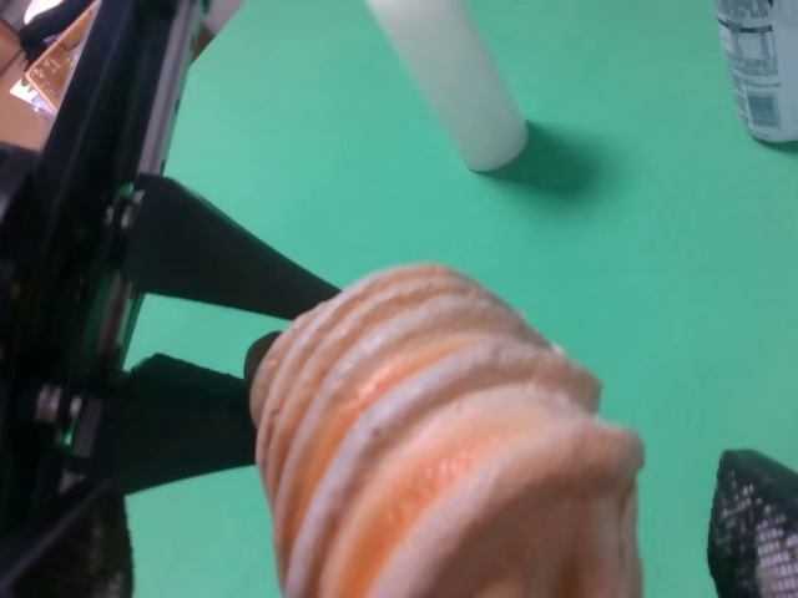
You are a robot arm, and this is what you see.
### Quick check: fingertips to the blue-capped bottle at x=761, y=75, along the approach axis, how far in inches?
12.3 inches

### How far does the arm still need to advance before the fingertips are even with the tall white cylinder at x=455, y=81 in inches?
15.4 inches

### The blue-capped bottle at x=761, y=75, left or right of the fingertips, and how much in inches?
right 7.4 inches

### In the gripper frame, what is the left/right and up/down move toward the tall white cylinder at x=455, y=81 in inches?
right 1.4 inches; up 0.9 inches

